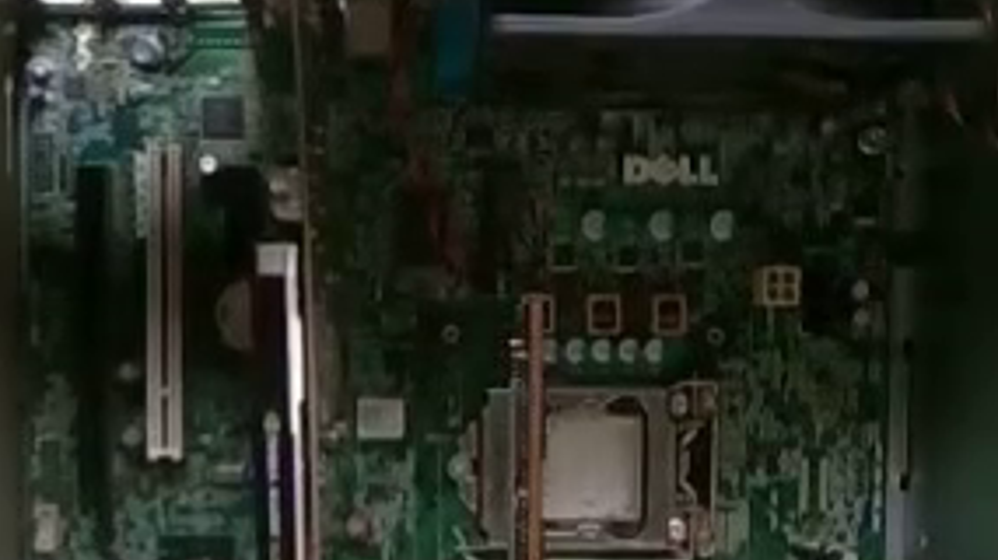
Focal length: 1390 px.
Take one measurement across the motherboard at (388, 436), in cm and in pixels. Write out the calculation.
True size ≈ 24.4 cm
Opposite edges: (30, 434), (885, 439)
Apparent size = √((885 − 30)² + (439 − 434)²) = 855 px
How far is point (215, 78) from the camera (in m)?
0.389
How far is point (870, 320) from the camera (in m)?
0.391
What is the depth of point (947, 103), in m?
0.354
